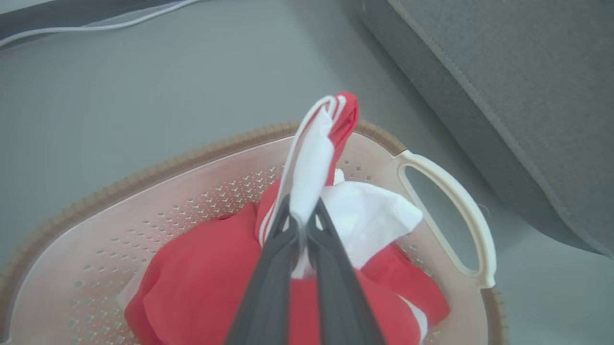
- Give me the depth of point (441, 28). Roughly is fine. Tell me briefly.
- 25 centimetres.
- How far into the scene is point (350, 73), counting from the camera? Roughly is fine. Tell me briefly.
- The camera is 43 centimetres from point (350, 73).
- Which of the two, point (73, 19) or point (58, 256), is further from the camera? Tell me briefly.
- Farther: point (73, 19)
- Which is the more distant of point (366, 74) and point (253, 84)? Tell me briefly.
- Point (366, 74), it's more distant.
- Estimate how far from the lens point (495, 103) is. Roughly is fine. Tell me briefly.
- 23 centimetres, roughly.
